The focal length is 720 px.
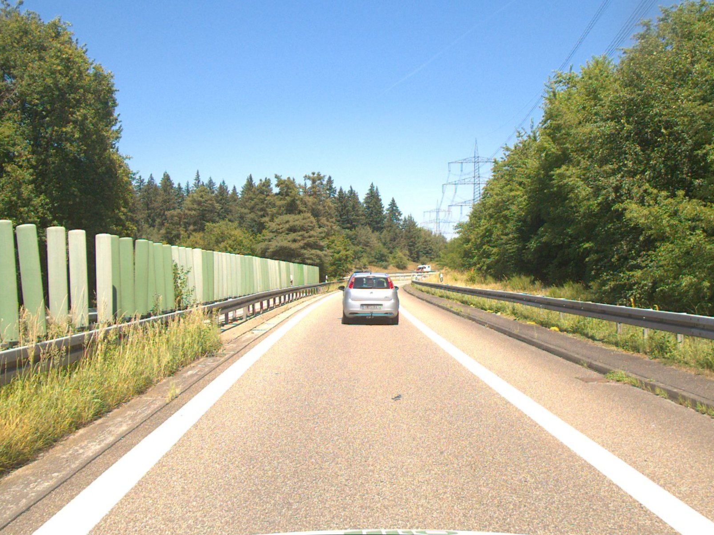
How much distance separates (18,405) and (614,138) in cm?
2326

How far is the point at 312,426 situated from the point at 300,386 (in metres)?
2.47

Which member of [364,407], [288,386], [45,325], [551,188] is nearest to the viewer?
[45,325]

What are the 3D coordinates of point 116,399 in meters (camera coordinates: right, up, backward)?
(-2.59, -1.36, -7.81)

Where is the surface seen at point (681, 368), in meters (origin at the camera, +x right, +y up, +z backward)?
(4.69, -1.39, -10.37)

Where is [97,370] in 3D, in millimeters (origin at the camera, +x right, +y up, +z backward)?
(-2766, -1051, -7722)

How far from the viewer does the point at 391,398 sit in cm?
885

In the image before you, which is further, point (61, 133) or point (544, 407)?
point (61, 133)

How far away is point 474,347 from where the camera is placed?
48.9 ft

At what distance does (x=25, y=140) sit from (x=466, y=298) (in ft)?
70.8

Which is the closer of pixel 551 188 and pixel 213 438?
pixel 213 438

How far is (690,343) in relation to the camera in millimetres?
11415

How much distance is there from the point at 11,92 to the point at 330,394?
33855mm

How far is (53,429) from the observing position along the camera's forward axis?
612 centimetres

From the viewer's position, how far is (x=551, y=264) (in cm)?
4605

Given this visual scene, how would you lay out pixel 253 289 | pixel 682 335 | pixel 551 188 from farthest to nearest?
pixel 551 188, pixel 253 289, pixel 682 335

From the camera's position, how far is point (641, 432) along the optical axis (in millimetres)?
6978

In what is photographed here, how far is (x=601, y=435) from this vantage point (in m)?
6.74

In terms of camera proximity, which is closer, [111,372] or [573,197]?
[111,372]

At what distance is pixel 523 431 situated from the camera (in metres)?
6.99

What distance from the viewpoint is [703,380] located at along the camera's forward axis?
9288 millimetres

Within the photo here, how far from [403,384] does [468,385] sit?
873 millimetres

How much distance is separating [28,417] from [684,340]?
31.8 ft
